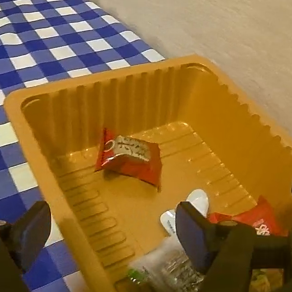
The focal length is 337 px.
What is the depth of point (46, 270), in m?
0.228
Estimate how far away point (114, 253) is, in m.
0.245
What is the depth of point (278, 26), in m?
0.302
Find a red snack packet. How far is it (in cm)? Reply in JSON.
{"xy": [129, 158], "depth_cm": 28.2}
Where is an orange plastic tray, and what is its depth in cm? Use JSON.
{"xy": [51, 105], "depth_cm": 27.6}
